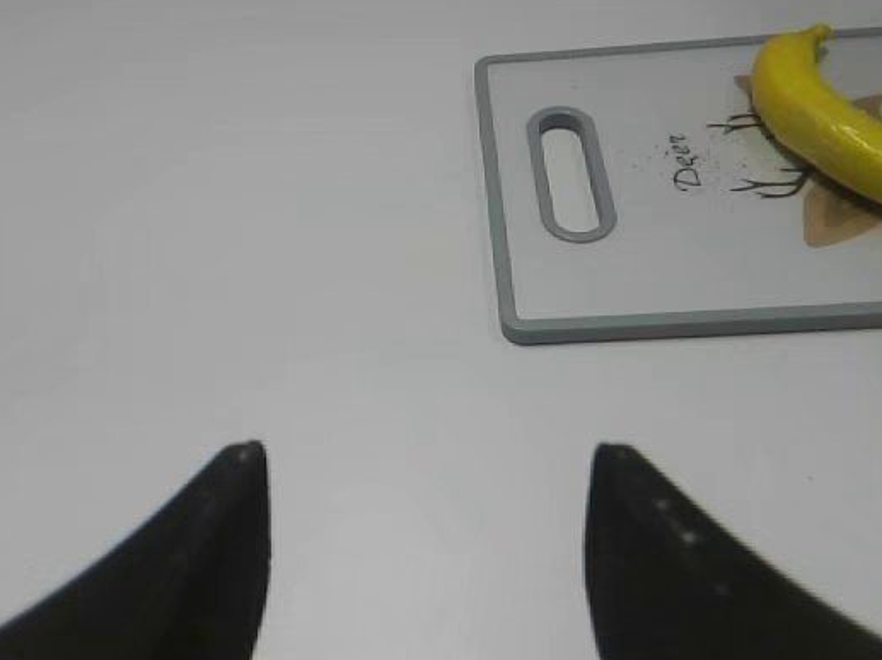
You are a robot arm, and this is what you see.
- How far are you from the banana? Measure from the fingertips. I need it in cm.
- around 40.3 cm
